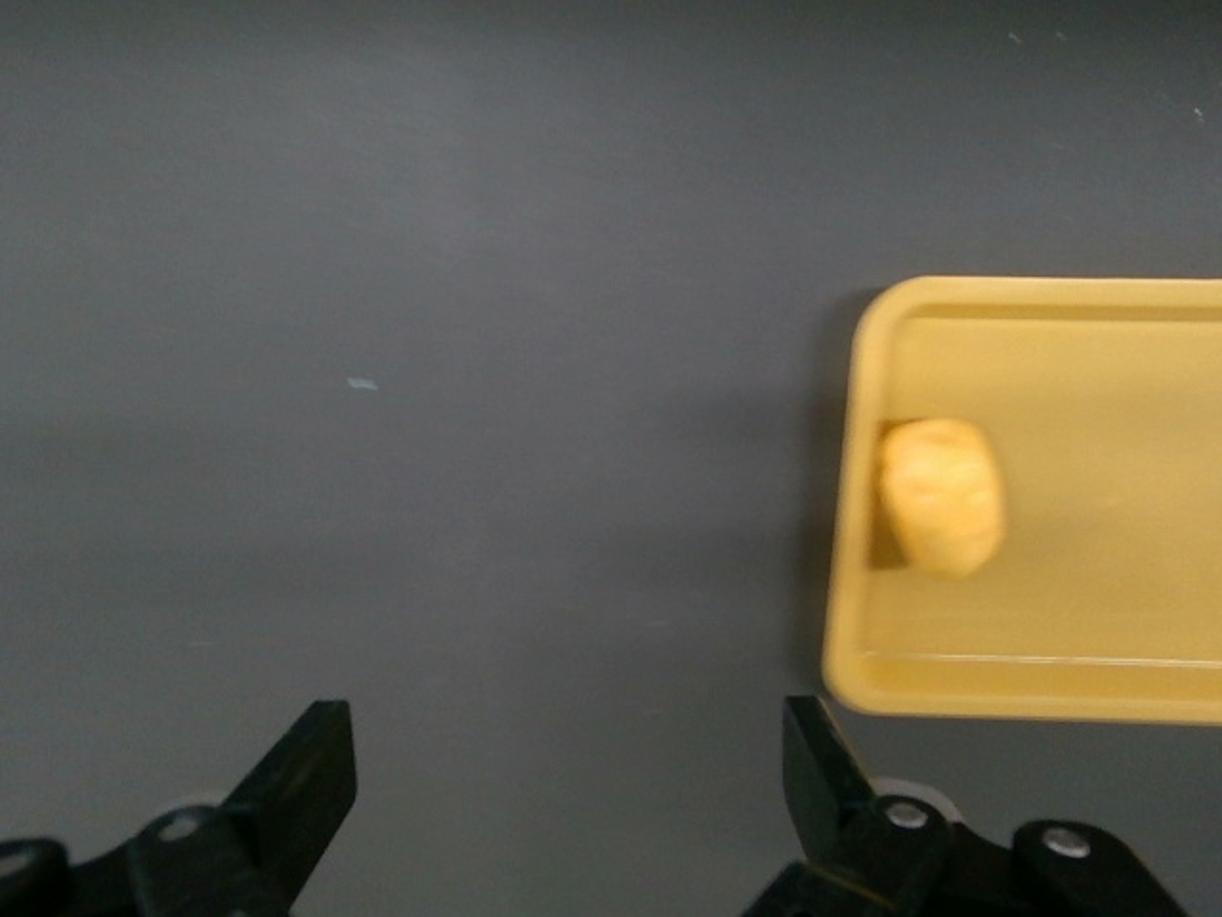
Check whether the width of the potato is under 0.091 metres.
yes
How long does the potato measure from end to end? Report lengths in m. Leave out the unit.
0.086
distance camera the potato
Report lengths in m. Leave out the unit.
0.379
